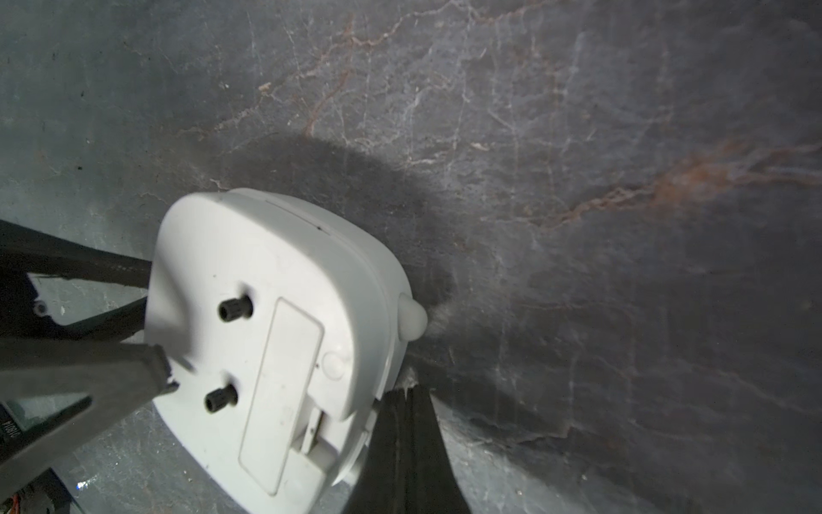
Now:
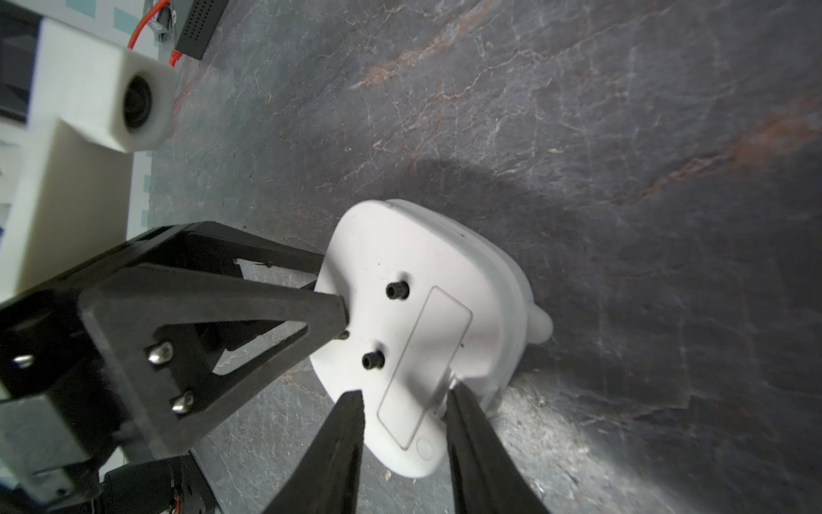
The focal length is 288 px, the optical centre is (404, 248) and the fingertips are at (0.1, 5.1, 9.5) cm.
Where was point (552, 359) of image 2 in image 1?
[450, 380]
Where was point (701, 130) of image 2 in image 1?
[631, 157]
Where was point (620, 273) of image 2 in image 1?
[527, 301]
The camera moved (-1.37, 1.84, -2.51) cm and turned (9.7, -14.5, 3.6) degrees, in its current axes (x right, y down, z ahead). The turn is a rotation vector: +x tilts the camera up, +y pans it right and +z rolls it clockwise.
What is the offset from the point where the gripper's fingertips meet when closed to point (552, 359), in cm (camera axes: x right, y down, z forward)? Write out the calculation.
In image 1: (450, 380)
Lens distortion: small
Without the rotation = (450, 380) rotated by (-9.7, 14.5, -3.6) degrees = (551, 454)
Shift in y = 454 - 359 = 95 px
Pixels from centre = 454 - 248 = 206 px
Depth = (focal length * move down - pixels from centre * move ahead) / shift = (288 * 1.84 - 206 * (-2.51)) / 95 = (529.92 - (-517.06)) / 95 = 1046.98 / 95 = 11.0 cm
Right of the camera: about 5.6 cm
Down from the camera: about 4.0 cm
From the fingertips = (right, down, depth) - fingertips = (5.6, 4.0, 11.0) - (0.1, 5.1, 9.5) = (5.5, -1.1, 1.5) cm
Would closing now pinch that exact spot? no
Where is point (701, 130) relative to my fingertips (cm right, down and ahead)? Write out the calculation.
In image 1: (631, 157)
Lens distortion: small
Without the rotation = (631, 157) rotated by (-9.7, 14.5, -3.6) degrees = (758, 171)
Shift in x = 758 - 701 = 57 px
Pixels from centre = 758 - 404 = 354 px
Depth = (focal length * move right - pixels from centre * move ahead) / shift = (288 * (-1.37) - 354 * (-2.51)) / 57 = (-394.56 - (-888.54)) / 57 = 493.98 / 57 = 8.7 cm
Right of the camera: about 9.0 cm
Down from the camera: about -3.3 cm
From the fingertips = (right, down, depth) - fingertips = (9.0, -3.3, 8.7) - (0.1, 5.1, 9.5) = (8.9, -8.4, -0.8) cm
Would closing now pinch that exact spot? no
